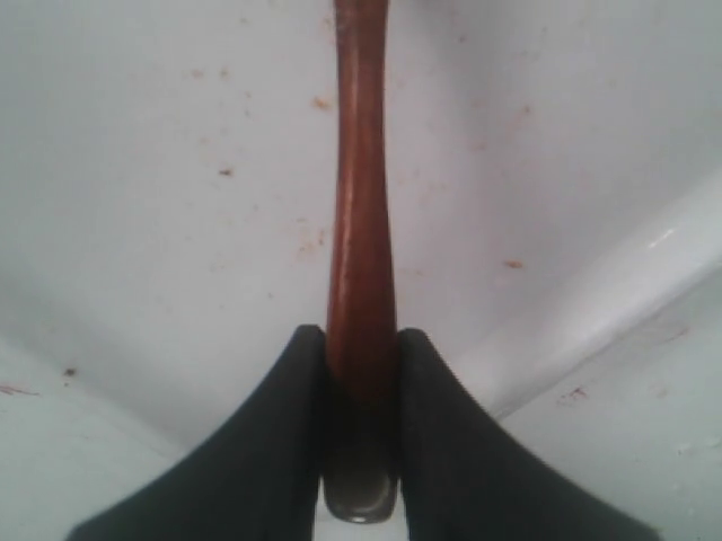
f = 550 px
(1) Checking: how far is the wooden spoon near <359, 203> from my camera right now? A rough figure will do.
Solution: 10 cm.
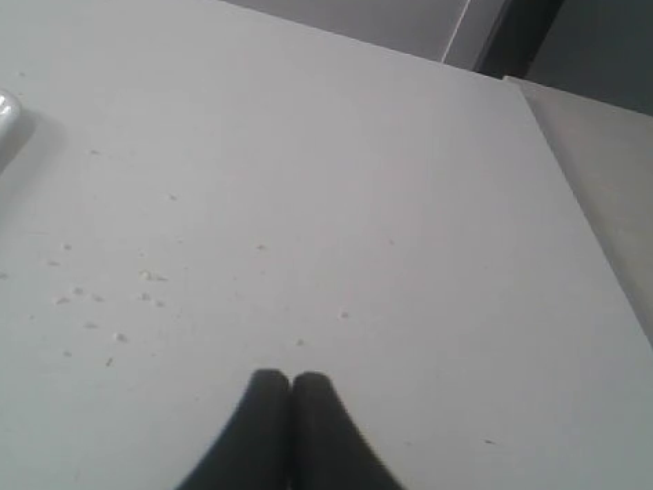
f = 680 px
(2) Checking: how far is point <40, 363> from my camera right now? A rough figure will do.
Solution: 28 cm.
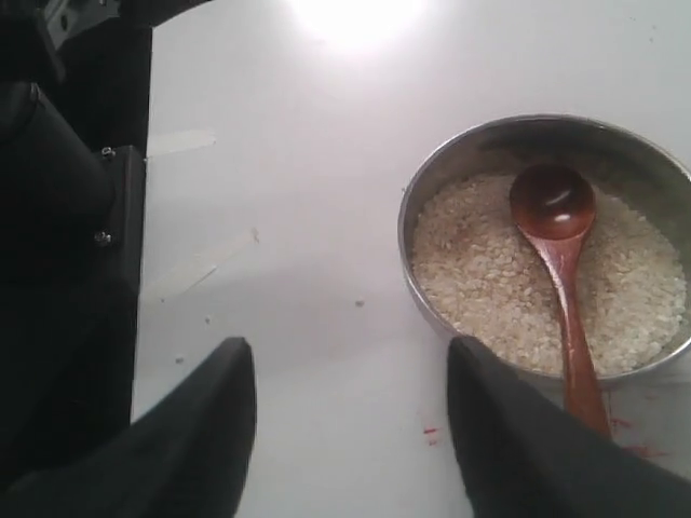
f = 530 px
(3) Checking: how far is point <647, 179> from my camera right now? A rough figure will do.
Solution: 27 cm.
